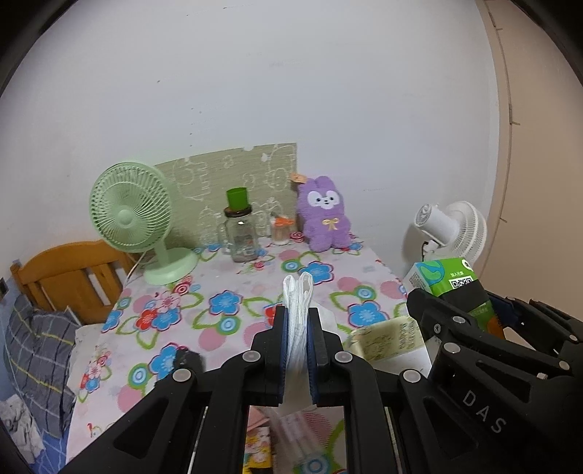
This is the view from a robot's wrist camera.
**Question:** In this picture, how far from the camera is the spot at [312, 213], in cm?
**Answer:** 59.2 cm or so.

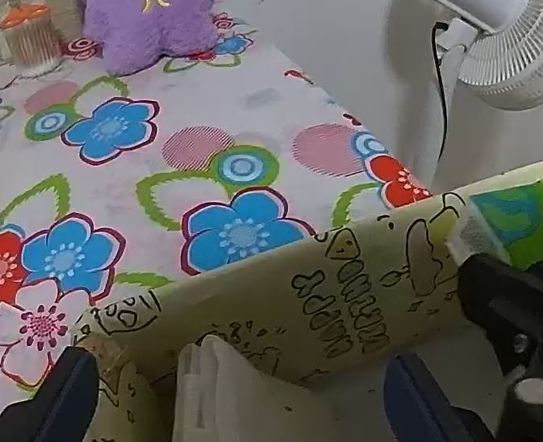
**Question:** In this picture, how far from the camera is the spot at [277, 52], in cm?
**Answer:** 46.1 cm or so.

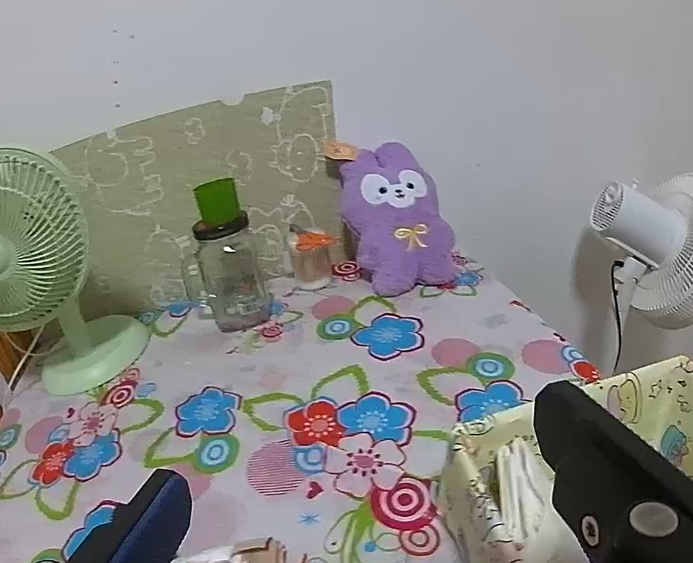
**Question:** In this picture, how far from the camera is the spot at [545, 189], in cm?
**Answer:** 78.3 cm or so.

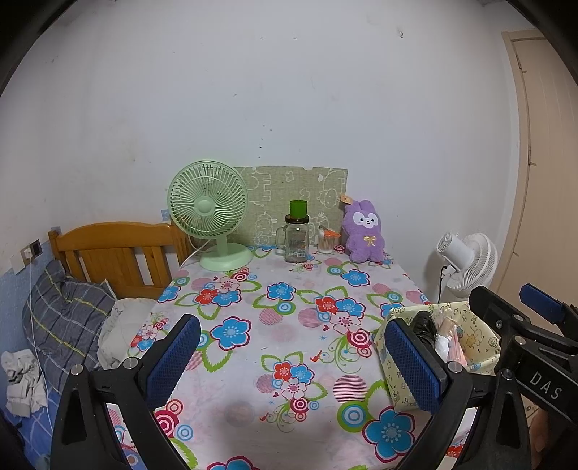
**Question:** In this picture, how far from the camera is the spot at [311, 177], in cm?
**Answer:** 72.1 cm or so.

